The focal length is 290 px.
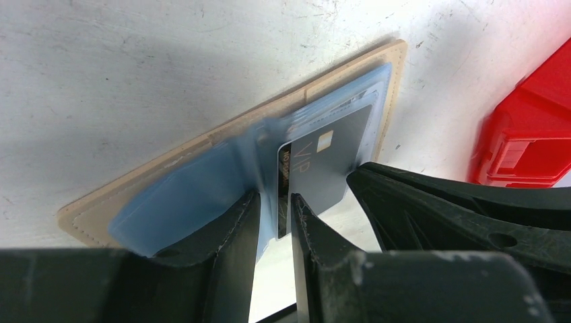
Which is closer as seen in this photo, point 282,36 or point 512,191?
point 282,36

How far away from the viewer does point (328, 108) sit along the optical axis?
5.19 inches

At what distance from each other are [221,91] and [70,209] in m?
0.07

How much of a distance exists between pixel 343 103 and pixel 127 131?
0.298ft

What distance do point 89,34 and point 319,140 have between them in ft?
0.32

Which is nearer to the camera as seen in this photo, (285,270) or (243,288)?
(243,288)

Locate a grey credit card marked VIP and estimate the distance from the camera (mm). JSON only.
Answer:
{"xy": [330, 169], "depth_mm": 164}

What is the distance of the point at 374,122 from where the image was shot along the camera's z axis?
164 millimetres

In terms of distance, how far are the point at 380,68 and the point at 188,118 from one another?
93 millimetres

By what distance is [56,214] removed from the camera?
0.10 meters

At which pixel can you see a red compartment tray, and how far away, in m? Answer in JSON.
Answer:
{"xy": [532, 134], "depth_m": 0.274}

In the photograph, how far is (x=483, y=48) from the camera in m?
0.20

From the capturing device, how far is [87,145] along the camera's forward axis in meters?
0.09

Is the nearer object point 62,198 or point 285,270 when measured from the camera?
point 62,198

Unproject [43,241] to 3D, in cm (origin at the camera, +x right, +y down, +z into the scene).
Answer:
(-8.4, 2.7, 10.1)

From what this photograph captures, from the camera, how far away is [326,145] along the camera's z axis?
14.8 cm

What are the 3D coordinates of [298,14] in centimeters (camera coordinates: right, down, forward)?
(0.5, -5.3, 10.2)

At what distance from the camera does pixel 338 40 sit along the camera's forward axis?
0.393 ft

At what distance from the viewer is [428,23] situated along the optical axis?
0.483ft
